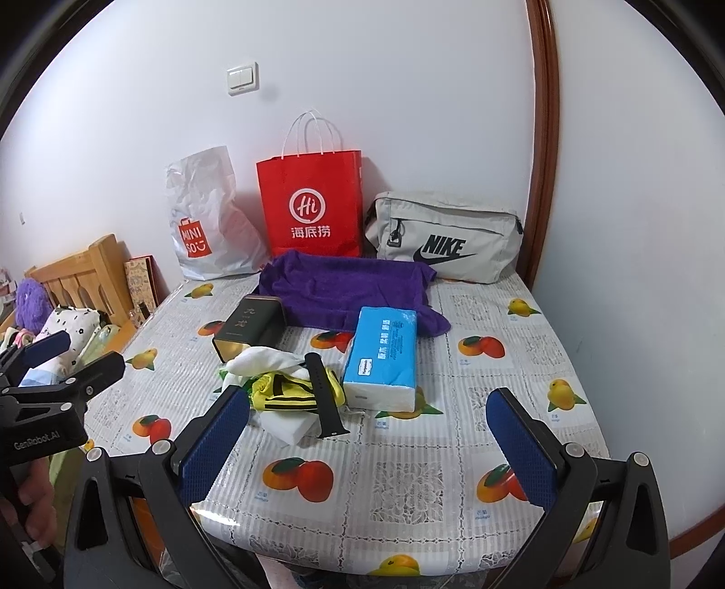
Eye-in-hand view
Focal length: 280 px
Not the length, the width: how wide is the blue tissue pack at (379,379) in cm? 8.7
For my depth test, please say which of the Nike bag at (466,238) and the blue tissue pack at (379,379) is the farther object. Nike bag
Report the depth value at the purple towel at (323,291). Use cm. 58.4
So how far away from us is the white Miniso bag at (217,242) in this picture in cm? 56.4
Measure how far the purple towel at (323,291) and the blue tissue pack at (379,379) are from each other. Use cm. 30.4
